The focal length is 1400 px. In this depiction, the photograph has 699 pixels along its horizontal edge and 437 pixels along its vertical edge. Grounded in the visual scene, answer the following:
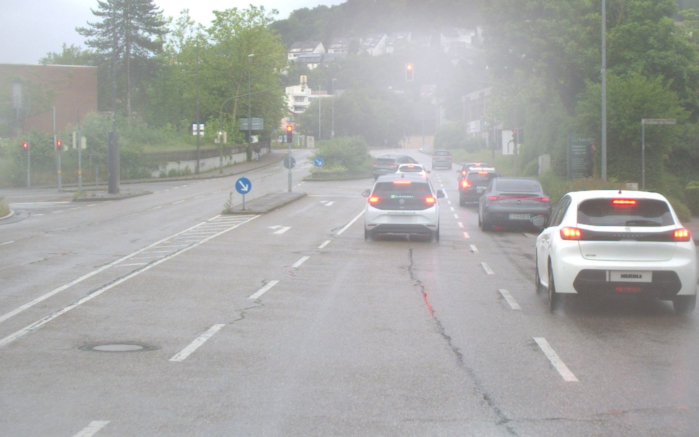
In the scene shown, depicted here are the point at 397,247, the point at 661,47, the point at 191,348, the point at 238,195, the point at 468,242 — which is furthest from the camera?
the point at 661,47

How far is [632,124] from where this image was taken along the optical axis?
166ft

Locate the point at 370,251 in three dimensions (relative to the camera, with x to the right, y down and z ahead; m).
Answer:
(0.40, 0.63, 26.92)

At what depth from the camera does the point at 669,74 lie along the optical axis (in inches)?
2241

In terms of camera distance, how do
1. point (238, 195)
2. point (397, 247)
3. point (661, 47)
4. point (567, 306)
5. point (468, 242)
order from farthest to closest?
point (661, 47) → point (238, 195) → point (468, 242) → point (397, 247) → point (567, 306)

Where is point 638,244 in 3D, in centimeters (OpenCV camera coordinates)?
(322, 29, 1568)

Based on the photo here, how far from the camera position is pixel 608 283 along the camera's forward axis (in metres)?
15.7

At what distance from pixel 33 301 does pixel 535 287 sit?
692 centimetres

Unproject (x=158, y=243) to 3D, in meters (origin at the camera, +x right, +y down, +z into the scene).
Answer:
(-3.90, 0.51, 28.62)

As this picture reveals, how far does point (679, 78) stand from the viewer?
5682 cm

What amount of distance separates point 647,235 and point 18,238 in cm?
1729

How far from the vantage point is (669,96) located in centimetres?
5101

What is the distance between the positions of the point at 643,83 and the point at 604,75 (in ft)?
26.2

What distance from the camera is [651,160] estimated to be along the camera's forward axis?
50.8 meters

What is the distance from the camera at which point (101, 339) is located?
1332 cm

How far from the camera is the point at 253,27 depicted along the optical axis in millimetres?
47967

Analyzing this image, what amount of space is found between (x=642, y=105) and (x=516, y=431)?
42.7 metres

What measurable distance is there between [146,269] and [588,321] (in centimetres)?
843

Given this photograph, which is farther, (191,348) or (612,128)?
(612,128)

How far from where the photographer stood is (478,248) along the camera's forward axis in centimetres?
2879

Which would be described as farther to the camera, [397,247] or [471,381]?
[397,247]

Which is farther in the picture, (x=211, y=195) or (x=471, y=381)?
(x=211, y=195)

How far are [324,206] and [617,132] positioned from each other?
10.4m
